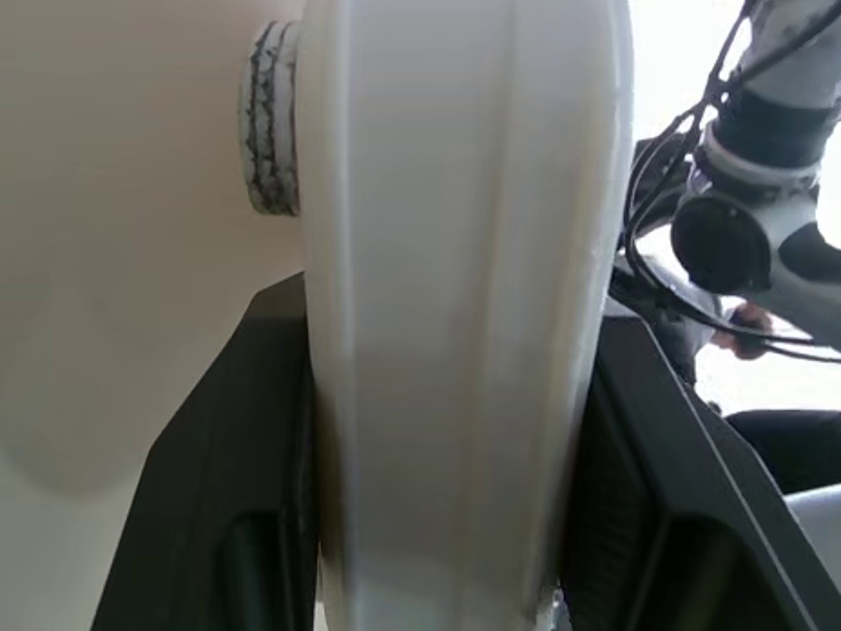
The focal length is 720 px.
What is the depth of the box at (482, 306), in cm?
6.1
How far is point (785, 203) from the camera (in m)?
0.376
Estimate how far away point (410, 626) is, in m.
0.073
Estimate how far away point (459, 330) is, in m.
0.060
